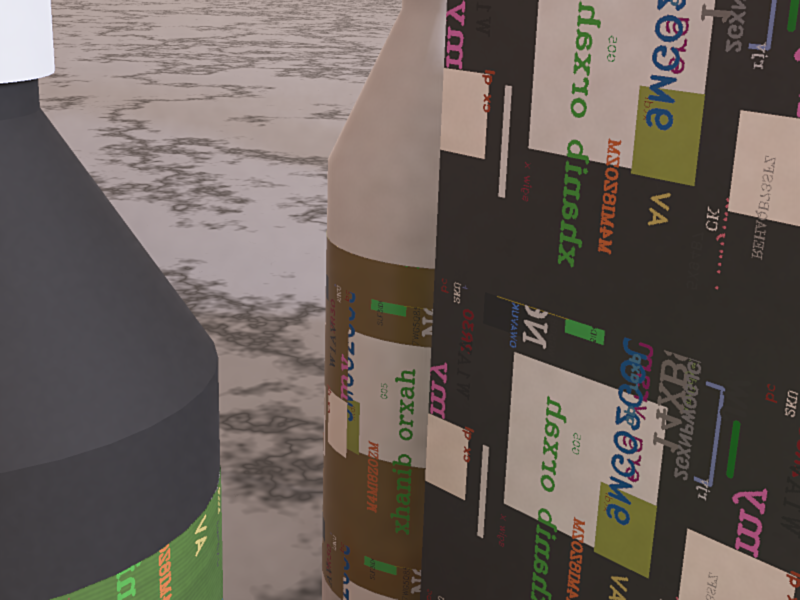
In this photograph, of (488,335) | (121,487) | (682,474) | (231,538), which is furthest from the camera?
(231,538)

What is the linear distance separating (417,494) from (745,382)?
10.3cm

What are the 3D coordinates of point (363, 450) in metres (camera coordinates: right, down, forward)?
(-0.008, 0.035, 0.257)

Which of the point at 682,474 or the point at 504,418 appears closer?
the point at 682,474

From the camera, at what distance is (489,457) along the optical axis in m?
0.213

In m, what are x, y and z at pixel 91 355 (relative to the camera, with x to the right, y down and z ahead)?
(-0.035, 0.006, 0.126)

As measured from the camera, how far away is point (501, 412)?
20.8 centimetres

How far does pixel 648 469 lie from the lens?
0.609 feet

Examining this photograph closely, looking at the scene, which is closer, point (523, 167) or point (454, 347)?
point (523, 167)

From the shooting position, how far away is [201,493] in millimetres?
142

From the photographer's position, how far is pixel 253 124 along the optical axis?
1.058 m

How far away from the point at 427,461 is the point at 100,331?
0.110 m

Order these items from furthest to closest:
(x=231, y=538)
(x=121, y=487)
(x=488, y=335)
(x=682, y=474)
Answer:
(x=231, y=538) > (x=488, y=335) > (x=682, y=474) > (x=121, y=487)

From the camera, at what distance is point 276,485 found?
36.3 cm

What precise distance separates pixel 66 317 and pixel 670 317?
0.095 metres

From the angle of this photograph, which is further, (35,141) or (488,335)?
(488,335)

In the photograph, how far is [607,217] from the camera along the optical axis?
182 millimetres

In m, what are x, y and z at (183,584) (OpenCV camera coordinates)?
(-0.027, 0.036, 0.140)

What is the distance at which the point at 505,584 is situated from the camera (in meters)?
0.216

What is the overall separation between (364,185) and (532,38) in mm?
64

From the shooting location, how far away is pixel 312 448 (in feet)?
1.280

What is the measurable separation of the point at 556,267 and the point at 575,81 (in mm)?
32

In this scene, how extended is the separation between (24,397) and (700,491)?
4.27 inches
